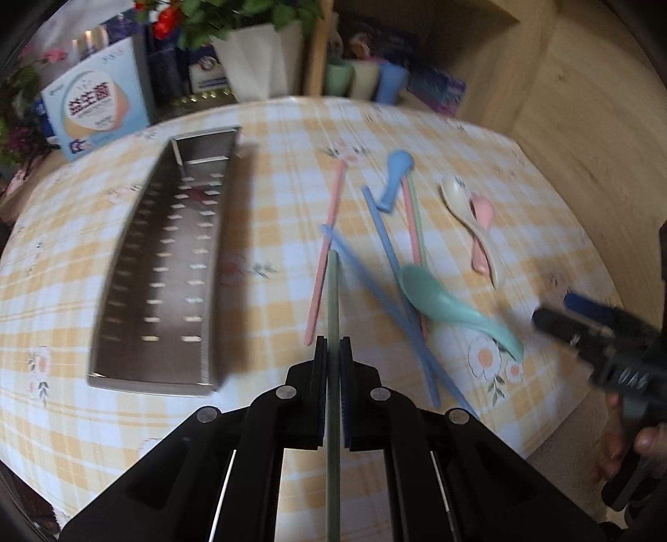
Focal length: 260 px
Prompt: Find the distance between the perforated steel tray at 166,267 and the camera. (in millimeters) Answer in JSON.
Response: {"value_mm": 194}

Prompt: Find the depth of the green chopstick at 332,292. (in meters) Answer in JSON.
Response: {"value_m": 0.160}

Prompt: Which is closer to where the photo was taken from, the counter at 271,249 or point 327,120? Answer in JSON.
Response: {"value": "counter at 271,249"}

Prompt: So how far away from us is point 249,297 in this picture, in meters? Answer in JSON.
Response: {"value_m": 0.191}

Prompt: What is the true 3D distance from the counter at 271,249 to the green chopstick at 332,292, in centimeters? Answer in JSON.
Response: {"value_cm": 8.4}

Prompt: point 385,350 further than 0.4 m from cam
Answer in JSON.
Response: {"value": false}

